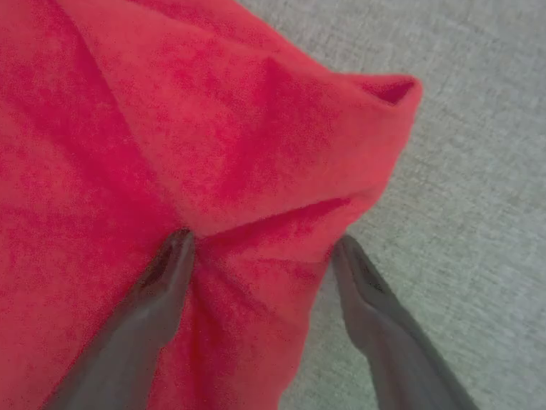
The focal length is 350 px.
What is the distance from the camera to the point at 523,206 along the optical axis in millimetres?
100

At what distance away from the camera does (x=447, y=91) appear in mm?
98

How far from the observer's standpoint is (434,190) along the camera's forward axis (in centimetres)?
10.2

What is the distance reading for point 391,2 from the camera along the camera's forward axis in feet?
0.317

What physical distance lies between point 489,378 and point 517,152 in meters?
0.064

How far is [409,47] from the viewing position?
9.8 centimetres

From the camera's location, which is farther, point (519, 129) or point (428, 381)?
point (519, 129)

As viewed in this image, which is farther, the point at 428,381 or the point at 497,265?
the point at 497,265

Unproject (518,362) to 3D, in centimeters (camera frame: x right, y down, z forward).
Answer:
(7.0, 4.5, 10.3)

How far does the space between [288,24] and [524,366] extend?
0.388ft

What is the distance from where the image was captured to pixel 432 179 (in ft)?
0.333

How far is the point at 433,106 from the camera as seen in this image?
0.099 meters

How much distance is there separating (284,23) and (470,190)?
7.0 cm

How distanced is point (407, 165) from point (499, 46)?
0.122 ft

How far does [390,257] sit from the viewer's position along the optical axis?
103 millimetres

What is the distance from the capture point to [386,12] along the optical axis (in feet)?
0.319

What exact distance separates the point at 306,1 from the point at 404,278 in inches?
3.26

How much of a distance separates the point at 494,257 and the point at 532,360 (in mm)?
31

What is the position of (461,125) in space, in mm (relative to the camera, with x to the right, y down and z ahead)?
(51, -22, 99)

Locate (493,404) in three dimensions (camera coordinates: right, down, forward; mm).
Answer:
(63, 57, 102)
